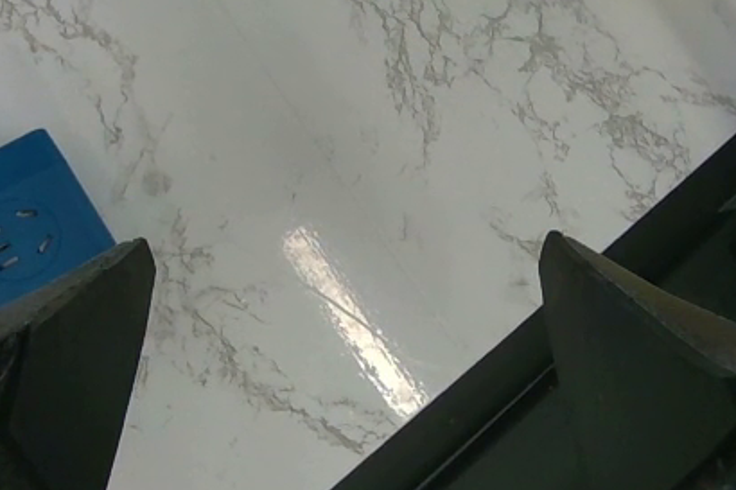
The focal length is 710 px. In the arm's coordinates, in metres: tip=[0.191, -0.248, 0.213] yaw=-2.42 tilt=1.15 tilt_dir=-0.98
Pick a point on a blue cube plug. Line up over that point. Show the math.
Blue cube plug: pixel (8, 221)
Spot straight below the gripper: (230, 309)
Gap right in the image ~ -0.091 m
Gap up in the image ~ 0.027 m
Image right, in the arm's axes = (cos(yaw), sin(yaw)) = (cos(-2.42), sin(-2.42)) = (-0.751, -0.661)
Image up, in the arm's axes = (-sin(yaw), cos(yaw)) = (0.661, -0.751)
Move = gap right * image right + gap up * image up = -0.091 * (-0.751, -0.661) + 0.027 * (0.661, -0.751) = (0.086, 0.040) m
New position = tip + move = (0.191, -0.248) + (0.086, 0.040) = (0.277, -0.208) m
Length of the move = sqrt(0.086**2 + 0.040**2) = 0.095 m
Lined up to begin with (within 0.02 m)? 0.095 >= 0.02, so no
